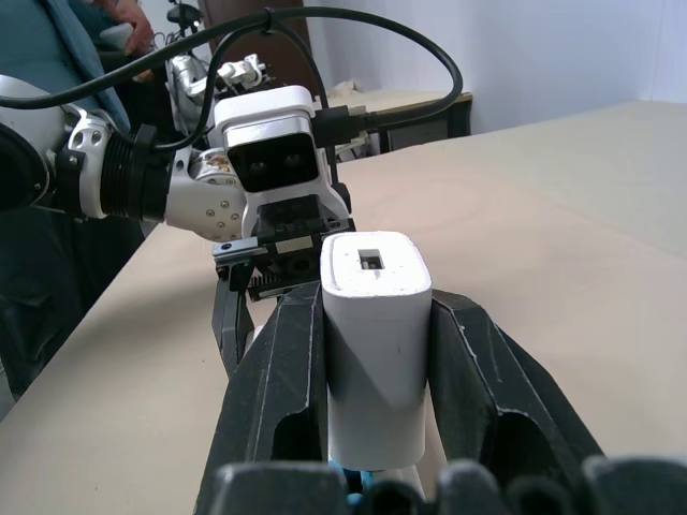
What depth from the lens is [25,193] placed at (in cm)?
25.1

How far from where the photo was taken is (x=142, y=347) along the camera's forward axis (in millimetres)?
280

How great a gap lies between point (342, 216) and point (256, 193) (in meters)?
0.051

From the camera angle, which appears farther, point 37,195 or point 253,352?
point 37,195

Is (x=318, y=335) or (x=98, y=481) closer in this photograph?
(x=318, y=335)

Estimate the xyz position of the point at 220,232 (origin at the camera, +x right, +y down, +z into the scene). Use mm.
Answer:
(-81, -16, 296)

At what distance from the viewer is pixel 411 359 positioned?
0.279 ft

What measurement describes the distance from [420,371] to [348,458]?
2.7 cm

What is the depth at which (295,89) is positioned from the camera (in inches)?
8.00

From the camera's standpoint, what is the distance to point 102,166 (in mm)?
263

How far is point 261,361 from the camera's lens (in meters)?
0.067

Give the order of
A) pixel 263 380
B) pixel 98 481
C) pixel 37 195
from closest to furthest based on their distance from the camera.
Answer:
pixel 263 380, pixel 98 481, pixel 37 195

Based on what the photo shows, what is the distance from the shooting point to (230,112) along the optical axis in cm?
19.2

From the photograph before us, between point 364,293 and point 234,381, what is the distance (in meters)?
0.029

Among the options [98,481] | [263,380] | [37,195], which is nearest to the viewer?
[263,380]

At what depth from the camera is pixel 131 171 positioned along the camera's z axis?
0.875ft

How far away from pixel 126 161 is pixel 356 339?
0.240 meters

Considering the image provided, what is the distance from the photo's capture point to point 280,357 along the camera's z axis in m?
0.067

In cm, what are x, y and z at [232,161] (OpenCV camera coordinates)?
(-4.7, -4.2, 19.2)

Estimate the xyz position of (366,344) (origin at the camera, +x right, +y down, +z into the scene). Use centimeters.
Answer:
(0.6, 1.7, 8.3)

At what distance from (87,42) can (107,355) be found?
86.9 centimetres

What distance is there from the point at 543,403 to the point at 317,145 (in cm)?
17.4

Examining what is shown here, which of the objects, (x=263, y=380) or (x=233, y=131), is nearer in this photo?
(x=263, y=380)
